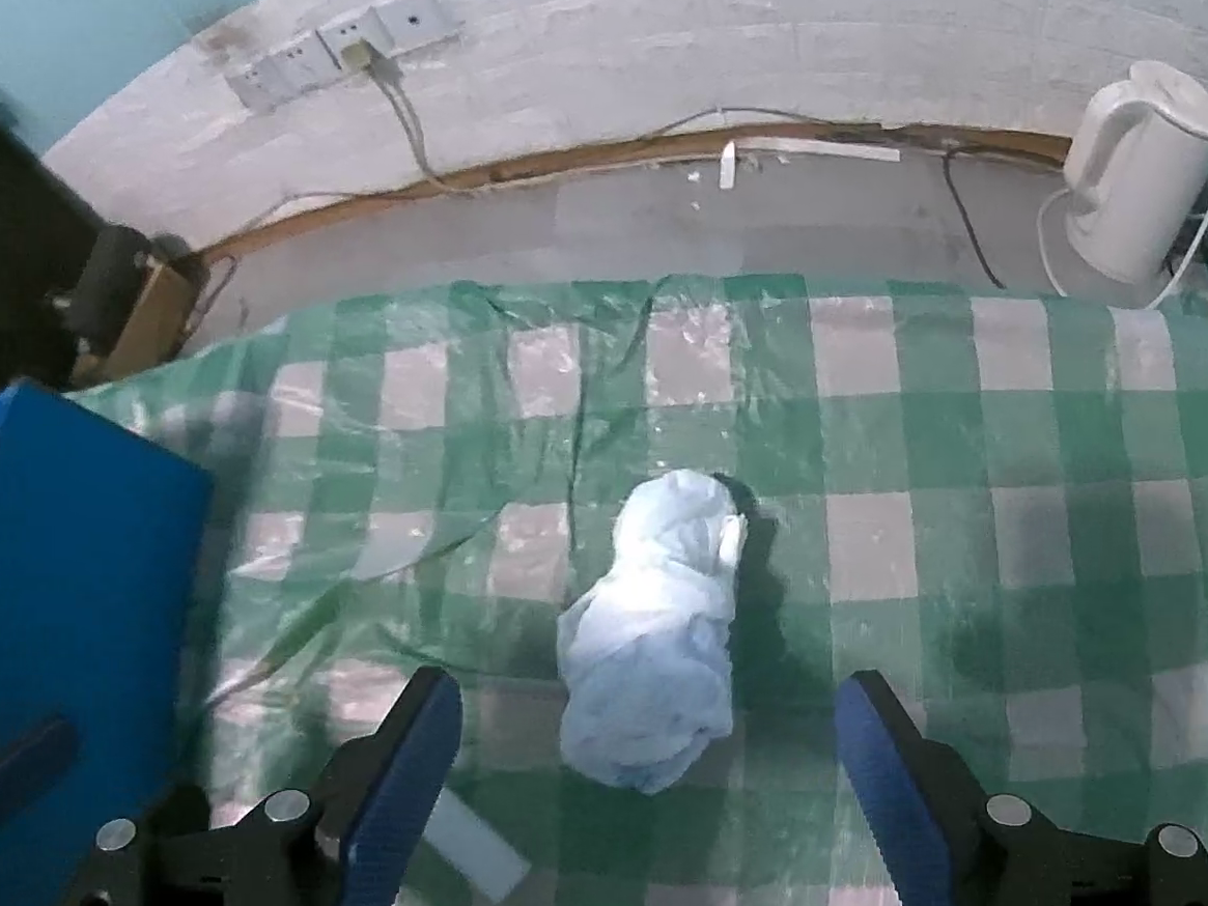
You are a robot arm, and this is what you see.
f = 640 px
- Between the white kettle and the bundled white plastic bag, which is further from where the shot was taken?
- the white kettle
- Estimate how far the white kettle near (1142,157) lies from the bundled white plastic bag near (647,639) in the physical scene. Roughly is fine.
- 68 cm
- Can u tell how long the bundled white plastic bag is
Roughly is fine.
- 9 cm
